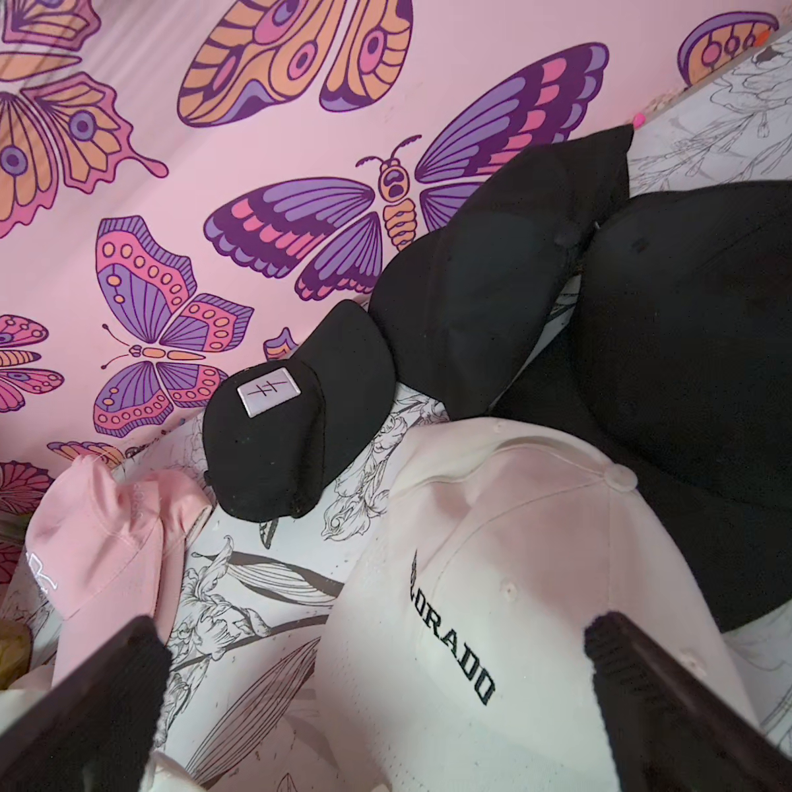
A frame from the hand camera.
Query: What depth would a depth sensor at the camera report for the pink cap located at 105,540?
(A) 116 cm
(B) 58 cm
(C) 82 cm
(D) 41 cm
Result: (D) 41 cm
Query: Say whether the pink cap located at 105,540 is left of the gripper.
(A) Yes
(B) No
Result: (A) Yes
